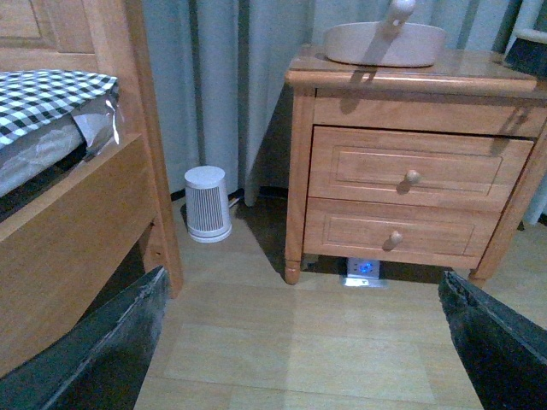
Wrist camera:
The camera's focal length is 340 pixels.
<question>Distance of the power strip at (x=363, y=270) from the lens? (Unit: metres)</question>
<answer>0.853 metres</answer>
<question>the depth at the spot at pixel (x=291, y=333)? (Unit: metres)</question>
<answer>0.709 metres</answer>
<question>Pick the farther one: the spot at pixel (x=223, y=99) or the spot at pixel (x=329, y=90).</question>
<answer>the spot at pixel (x=223, y=99)</answer>
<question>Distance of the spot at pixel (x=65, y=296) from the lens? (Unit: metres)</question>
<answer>0.386 metres</answer>
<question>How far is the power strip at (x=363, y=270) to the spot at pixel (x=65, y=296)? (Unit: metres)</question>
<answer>0.660 metres</answer>
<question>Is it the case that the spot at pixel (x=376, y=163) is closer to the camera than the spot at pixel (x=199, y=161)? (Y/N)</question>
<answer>Y</answer>
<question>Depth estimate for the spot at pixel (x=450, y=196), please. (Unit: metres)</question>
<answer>0.654 metres</answer>
